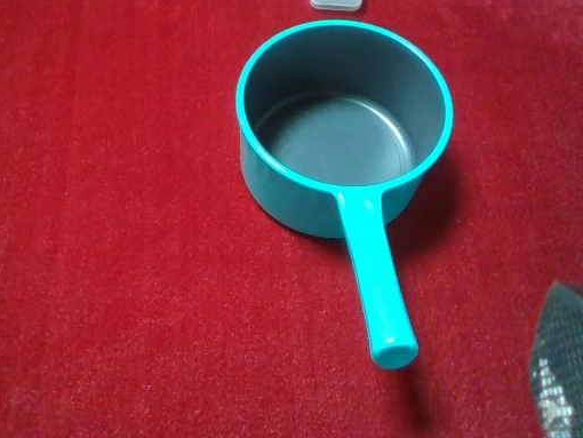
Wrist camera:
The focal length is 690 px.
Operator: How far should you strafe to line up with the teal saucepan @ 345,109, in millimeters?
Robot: Just about 75 millimeters right.
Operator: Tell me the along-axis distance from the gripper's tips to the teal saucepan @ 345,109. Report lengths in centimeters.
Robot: That'd be 30.8 centimeters.
